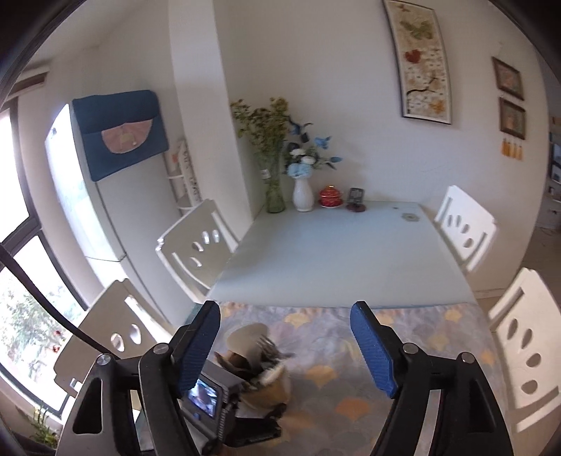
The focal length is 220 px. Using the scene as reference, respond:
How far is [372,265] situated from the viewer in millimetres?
608

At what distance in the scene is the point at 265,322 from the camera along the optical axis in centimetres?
48.3

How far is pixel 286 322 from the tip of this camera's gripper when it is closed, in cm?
37.2

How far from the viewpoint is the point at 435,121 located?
0.66 meters

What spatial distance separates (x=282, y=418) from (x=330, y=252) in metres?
0.51

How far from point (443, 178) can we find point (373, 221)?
49.2 cm

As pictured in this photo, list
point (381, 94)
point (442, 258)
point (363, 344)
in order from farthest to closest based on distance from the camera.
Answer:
point (381, 94), point (442, 258), point (363, 344)

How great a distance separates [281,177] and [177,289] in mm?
921

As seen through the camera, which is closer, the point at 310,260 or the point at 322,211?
the point at 310,260

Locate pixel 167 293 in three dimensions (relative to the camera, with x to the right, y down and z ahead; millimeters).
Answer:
(-684, 267, 1148)

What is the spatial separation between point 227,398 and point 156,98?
4.463 feet

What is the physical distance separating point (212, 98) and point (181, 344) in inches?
35.86

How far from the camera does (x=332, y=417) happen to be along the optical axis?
27.9 cm

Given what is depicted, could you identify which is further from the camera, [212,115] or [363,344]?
[212,115]

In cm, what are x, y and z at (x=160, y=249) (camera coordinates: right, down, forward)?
(-36.6, 0.1, 57.6)

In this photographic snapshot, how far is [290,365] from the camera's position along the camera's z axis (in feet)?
1.26

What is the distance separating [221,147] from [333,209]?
22.35 inches

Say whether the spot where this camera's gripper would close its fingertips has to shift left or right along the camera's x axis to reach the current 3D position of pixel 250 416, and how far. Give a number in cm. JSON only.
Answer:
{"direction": "left", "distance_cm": 5.7}

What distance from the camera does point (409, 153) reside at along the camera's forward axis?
803 millimetres

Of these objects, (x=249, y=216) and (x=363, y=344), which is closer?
(x=363, y=344)

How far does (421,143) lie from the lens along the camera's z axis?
0.76m

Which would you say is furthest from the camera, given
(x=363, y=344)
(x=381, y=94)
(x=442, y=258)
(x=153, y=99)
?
(x=153, y=99)

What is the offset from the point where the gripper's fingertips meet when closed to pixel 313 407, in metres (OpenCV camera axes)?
(0.055, 0.242, 0.174)

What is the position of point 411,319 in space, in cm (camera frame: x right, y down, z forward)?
(29.7, 16.1, 41.2)

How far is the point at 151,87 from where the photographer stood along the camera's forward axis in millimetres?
801

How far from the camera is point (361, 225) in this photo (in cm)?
81.4

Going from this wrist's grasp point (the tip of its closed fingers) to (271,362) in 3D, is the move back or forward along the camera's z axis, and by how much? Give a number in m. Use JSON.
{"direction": "forward", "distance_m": 0.136}
